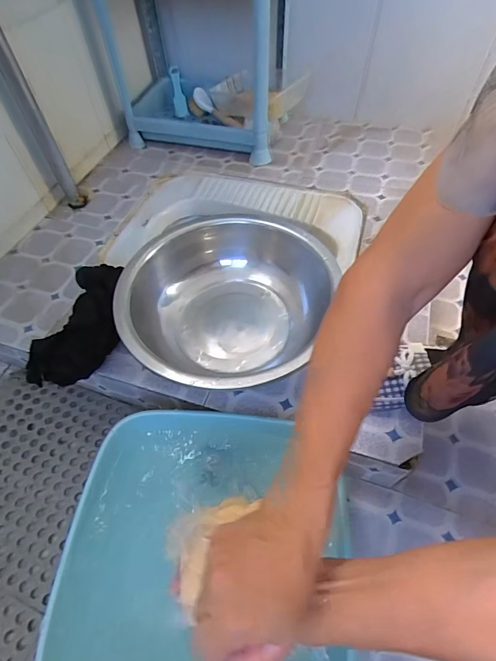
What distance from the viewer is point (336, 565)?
31.3 centimetres

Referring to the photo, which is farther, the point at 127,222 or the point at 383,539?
the point at 127,222

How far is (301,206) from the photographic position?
796mm

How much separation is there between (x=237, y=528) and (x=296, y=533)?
0.175ft

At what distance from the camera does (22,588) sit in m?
0.490

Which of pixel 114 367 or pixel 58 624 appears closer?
pixel 58 624

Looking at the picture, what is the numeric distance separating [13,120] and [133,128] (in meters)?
0.309

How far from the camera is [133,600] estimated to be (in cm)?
41.9

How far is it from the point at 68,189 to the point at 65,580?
750 millimetres

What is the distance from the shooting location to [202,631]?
0.869 feet

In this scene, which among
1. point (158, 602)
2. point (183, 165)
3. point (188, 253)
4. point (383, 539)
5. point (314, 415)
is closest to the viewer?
point (314, 415)

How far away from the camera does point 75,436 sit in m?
0.609

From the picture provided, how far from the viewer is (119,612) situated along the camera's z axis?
408 mm

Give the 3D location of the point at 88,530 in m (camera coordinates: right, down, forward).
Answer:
(-0.198, 0.249, 0.445)

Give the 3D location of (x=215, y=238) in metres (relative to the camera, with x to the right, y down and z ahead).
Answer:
(-0.057, -0.159, 0.623)

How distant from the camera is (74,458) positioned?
590mm

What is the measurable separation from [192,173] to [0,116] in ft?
1.278

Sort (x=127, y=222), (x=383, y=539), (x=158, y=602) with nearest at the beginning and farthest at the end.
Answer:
1. (x=158, y=602)
2. (x=383, y=539)
3. (x=127, y=222)

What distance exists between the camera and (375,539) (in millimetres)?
515

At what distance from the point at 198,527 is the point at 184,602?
0.076 meters

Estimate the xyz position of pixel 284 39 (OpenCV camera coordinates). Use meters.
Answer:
(0.091, -0.729, 0.896)

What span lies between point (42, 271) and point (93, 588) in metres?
0.559

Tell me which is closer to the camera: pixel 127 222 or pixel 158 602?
pixel 158 602
